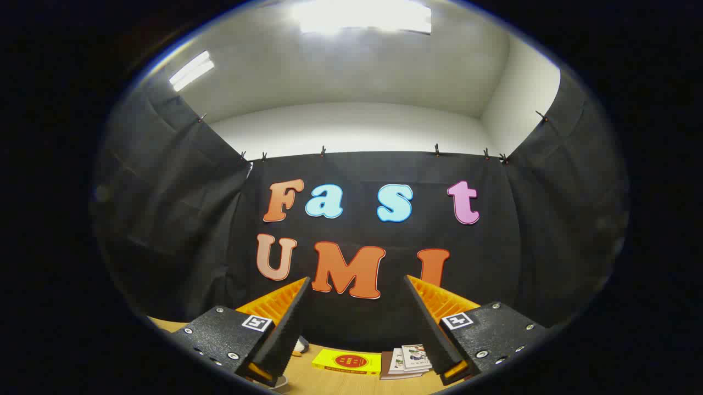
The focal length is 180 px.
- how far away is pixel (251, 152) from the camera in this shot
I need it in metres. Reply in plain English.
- Seen from the camera, pixel (251, 152) lies at a depth of 1.817 m.
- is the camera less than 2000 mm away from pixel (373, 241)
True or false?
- true
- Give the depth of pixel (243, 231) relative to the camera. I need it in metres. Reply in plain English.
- Relative to the camera, pixel (243, 231) sits at a depth of 1.121 m.
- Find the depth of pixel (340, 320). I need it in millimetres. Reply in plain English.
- From the viewpoint of this photo, pixel (340, 320) is 750 mm away.
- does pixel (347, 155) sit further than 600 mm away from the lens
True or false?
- true
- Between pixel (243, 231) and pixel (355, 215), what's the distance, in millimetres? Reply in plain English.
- Between pixel (243, 231) and pixel (355, 215), the distance is 852 mm.
